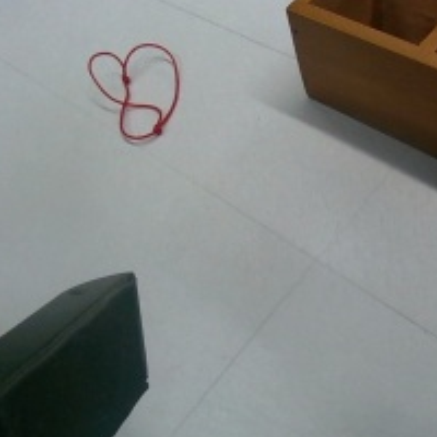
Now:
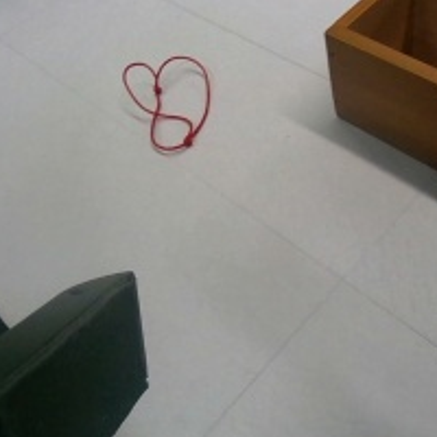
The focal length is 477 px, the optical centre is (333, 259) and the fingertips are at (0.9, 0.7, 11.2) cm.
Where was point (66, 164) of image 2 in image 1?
[36, 160]
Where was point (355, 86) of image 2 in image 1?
[322, 63]
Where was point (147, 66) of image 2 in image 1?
[113, 55]
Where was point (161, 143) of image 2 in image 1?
[130, 132]
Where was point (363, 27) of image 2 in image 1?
[326, 2]
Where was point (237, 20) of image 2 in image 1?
[203, 4]
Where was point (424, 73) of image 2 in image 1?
[388, 44]
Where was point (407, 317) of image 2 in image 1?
[382, 294]
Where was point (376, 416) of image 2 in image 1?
[354, 394]
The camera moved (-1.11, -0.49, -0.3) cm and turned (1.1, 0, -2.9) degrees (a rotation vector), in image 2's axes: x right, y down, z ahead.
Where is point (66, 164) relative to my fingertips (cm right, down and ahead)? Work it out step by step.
Same point in image 1: (36, 160)
Lens distortion: small
Corrected for the turn = (36, 160) rotated by (-1.1, 0, 2.9) degrees = (42, 155)
Disparity in x = 42 - 66 = -24 px
Pixels from centre = 42 - 333 = -291 px
Depth = (focal length · move right - pixels from centre · move ahead) / disparity = (477 · (-1.11) - (-291) · (-0.3)) / (-24) = (-529.47 - 87.3) / (-24) = -616.77 / (-24) = 25.7 cm
Right of the camera = (x - centre x) · depth / focal length = (66 - 333) · 25.7 / 477 = -14.4 cm
Down from the camera = (y - centre y) · depth / focal length = (164 - 259) · 25.7 / 477 = -5.1 cm
From the fingertips = (right, down, depth) - fingertips = (-14.4, -5.1, 25.7) - (0.9, 0.7, 11.2) = (-15.3, -5.8, 14.5) cm
If I closed now, would that point be between the fingertips? no
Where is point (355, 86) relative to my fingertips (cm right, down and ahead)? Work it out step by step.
Same point in image 1: (322, 63)
Lens distortion: small
Corrected for the turn = (322, 63) rotated by (-1.1, 0, 2.9) degrees = (332, 73)
Disparity in x = 332 - 355 = -23 px
Pixels from centre = 332 - 333 = -1 px
Depth = (focal length · move right - pixels from centre · move ahead) / disparity = (477 · (-1.11) - (-1) · (-0.3)) / (-23) = (-529.47 - 0.3) / (-23) = -529.77 / (-23) = 23.0 cm
Right of the camera = (x - centre x) · depth / focal length = (355 - 333) · 23.0 / 477 = 1.1 cm
Down from the camera = (y - centre y) · depth / focal length = (86 - 259) · 23.0 / 477 = -8.3 cm
From the fingertips = (right, down, depth) - fingertips = (1.1, -8.3, 23.0) - (0.9, 0.7, 11.2) = (0.2, -9.0, 11.8) cm
If I closed now, would that point be between the fingertips? no
